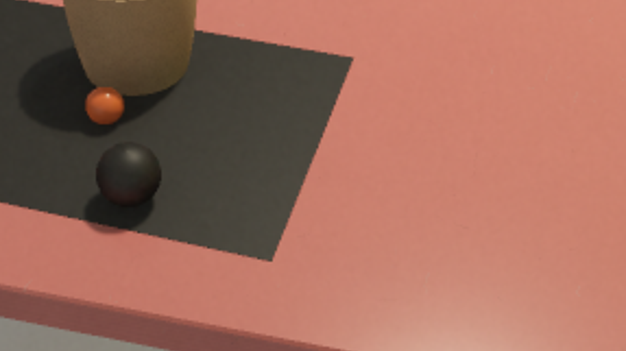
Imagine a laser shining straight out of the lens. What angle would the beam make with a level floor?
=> 42 degrees.
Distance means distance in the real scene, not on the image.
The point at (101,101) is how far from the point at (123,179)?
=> 3 inches.
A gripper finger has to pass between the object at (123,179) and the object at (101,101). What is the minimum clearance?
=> 2 inches.
